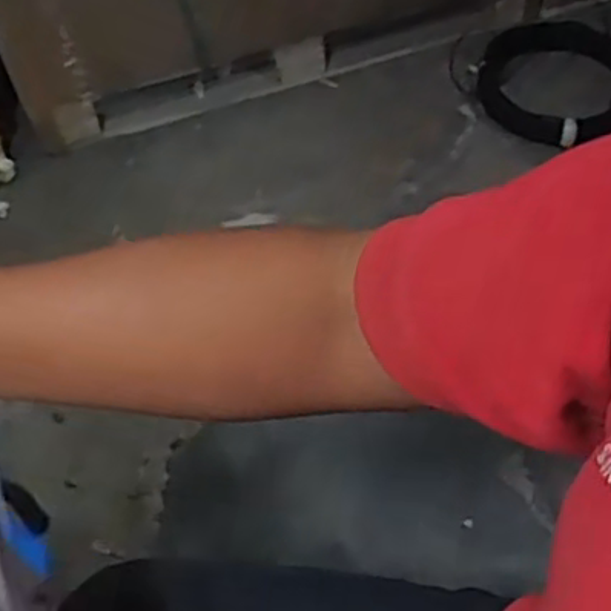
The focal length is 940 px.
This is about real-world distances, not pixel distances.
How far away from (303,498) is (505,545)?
0.279 metres

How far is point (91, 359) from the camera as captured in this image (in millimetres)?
439

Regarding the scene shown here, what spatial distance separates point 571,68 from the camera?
1.733 meters

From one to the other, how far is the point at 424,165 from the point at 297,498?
651mm

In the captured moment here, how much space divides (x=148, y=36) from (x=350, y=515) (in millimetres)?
866

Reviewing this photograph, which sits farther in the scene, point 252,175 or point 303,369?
point 252,175

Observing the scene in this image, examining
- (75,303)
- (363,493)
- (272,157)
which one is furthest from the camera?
(272,157)

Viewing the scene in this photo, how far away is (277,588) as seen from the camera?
679mm

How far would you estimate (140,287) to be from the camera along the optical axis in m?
0.438

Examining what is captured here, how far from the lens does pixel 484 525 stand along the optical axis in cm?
124.3

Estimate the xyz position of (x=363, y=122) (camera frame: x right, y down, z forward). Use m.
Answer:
(0.112, -0.357, 1.837)

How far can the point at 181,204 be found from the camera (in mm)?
1625

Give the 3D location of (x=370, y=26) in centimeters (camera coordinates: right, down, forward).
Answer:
(12.1, -51.5, 174.7)

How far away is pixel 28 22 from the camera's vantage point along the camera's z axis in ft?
4.951

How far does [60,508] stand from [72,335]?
3.085ft

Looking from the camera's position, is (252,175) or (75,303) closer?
(75,303)

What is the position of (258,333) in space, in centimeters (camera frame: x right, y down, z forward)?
(-2.2, 1.3, 44.1)

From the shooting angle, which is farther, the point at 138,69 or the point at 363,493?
the point at 138,69

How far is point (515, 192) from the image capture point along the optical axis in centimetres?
38.8

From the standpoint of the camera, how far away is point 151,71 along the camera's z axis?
5.461ft

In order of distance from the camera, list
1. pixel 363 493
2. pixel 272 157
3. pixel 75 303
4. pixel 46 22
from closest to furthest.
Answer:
pixel 75 303 < pixel 363 493 < pixel 46 22 < pixel 272 157

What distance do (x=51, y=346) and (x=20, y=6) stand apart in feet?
3.944

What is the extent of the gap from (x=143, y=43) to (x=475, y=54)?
64.3cm
